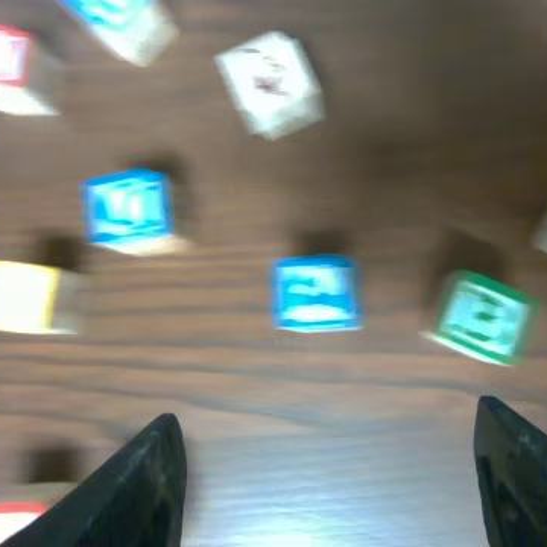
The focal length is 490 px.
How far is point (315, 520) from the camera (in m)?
0.22
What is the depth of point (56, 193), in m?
0.26
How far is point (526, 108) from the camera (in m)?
0.24
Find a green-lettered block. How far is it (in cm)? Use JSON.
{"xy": [488, 310], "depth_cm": 19.9}
